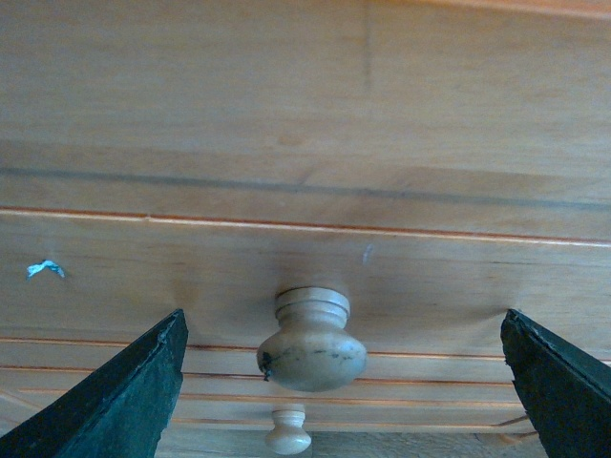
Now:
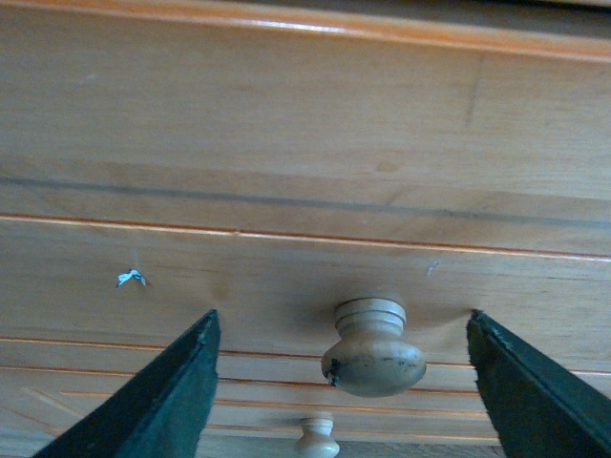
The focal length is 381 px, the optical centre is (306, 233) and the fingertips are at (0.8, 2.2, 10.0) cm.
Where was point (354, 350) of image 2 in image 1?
[285, 343]
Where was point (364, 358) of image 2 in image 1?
[295, 351]
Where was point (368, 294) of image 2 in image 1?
[305, 283]
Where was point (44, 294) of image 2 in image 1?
out of view
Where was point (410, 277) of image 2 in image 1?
[346, 264]
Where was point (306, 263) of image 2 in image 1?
[228, 249]
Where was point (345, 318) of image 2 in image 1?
[283, 308]
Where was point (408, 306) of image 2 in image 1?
[351, 295]
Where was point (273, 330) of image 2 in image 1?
[218, 322]
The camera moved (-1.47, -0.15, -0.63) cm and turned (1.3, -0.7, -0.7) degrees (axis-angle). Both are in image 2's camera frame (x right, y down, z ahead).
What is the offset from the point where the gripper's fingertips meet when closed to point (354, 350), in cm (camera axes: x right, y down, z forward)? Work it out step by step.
Match in image 1: (285, 343)
Lens distortion: small
Without the rotation = (285, 343) rotated by (-1.3, 0.7, 0.7) degrees = (288, 352)
Shift in x = 288 - 354 = -66 px
Pixels from centre = 288 - 306 = -18 px
Depth = (focal length * move right - pixels from centre * move ahead) / shift = (381 * (-1.47) - (-18) * (-0.63)) / (-66) = (-560.07 - 11.34) / (-66) = -571.41 / (-66) = 8.7 cm
Right of the camera = (x - centre x) * depth / focal length = (354 - 306) * 8.7 / 381 = 1.1 cm
Down from the camera = (y - centre y) * depth / focal length = (350 - 233) * 8.7 / 381 = 2.7 cm
Offset = (right, down, depth) - fingertips = (1.1, 2.7, 8.7) - (0.8, 2.2, 10.0) = (0.3, 0.5, -1.3) cm
Is that point where the fingertips would close? yes
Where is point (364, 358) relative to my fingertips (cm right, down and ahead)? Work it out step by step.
Match in image 1: (295, 351)
Lens distortion: small
Without the rotation = (295, 351) rotated by (-1.3, 0.7, 0.7) degrees = (298, 360)
Shift in x = 298 - 364 = -66 px
Pixels from centre = 298 - 306 = -8 px
Depth = (focal length * move right - pixels from centre * move ahead) / shift = (381 * (-1.47) - (-8) * (-0.63)) / (-66) = (-560.07 - 5.04) / (-66) = -565.11 / (-66) = 8.6 cm
Right of the camera = (x - centre x) * depth / focal length = (364 - 306) * 8.6 / 381 = 1.3 cm
Down from the camera = (y - centre y) * depth / focal length = (358 - 233) * 8.6 / 381 = 2.8 cm
Offset = (right, down, depth) - fingertips = (1.3, 2.8, 8.6) - (0.8, 2.2, 10.0) = (0.5, 0.6, -1.4) cm
Is that point where the fingertips would close? yes
